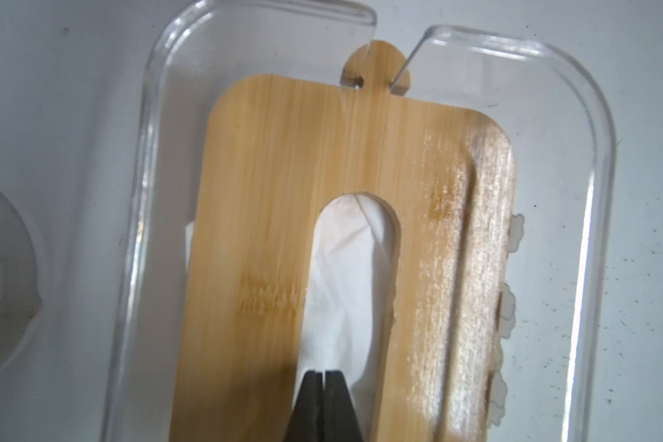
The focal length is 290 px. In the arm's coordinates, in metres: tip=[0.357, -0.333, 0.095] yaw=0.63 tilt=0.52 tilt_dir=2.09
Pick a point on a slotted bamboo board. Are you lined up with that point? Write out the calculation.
Slotted bamboo board: at (302, 141)
Spot straight below the gripper: (319, 314)
Gap right in the picture ≈ -0.009 m
Gap up in the picture ≈ 0.074 m
Picture right, in the arm's axes = (cos(yaw), sin(yaw)) = (cos(0.63), sin(0.63)) = (0.808, 0.589)
Picture up, in the arm's axes = (-sin(yaw), cos(yaw)) = (-0.589, 0.808)
Move = gap right × picture right + gap up × picture up = -0.009 × (0.808, 0.589) + 0.074 × (-0.589, 0.808) = (-0.051, 0.054) m
Target = tip + move = (0.357, -0.333) + (-0.051, 0.054) = (0.306, -0.279) m
Length of the move = √((-0.051)² + 0.054²) = 0.074 m
Lined up (within 0.02 m)? 0.074 ≥ 0.02, so no
